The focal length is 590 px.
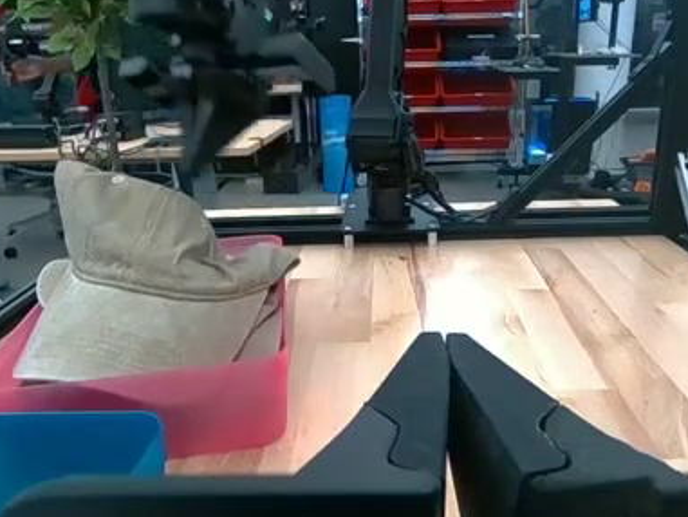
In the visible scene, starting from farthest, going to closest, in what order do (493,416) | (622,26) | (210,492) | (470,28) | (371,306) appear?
(470,28)
(622,26)
(371,306)
(493,416)
(210,492)

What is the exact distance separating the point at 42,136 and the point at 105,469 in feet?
7.29

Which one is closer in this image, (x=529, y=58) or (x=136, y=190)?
(x=136, y=190)

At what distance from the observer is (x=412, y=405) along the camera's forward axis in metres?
0.07

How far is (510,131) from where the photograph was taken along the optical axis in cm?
495.5

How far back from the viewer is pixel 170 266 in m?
0.43

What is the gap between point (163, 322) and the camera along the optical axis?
1.335ft

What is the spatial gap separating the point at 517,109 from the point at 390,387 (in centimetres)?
513.6

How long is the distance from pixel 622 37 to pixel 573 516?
198.05 inches

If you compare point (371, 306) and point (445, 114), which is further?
point (445, 114)

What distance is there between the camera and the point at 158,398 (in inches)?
14.75

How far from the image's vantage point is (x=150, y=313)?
1.344 feet

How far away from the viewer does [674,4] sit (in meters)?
0.65

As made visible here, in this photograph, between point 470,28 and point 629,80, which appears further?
point 470,28

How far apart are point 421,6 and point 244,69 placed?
4.95 m

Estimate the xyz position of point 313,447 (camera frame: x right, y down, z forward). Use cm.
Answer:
(-1.9, 12.5, 38.8)

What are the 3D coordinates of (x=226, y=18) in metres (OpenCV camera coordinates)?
(-0.084, -0.172, 0.429)

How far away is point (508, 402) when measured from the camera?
7.5 cm

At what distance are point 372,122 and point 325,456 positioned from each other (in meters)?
0.67

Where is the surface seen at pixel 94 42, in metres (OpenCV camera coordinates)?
(-0.275, -0.240, 0.673)

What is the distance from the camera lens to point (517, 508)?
0.06 meters

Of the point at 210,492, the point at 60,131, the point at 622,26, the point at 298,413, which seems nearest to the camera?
the point at 210,492

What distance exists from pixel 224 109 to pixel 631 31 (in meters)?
4.69
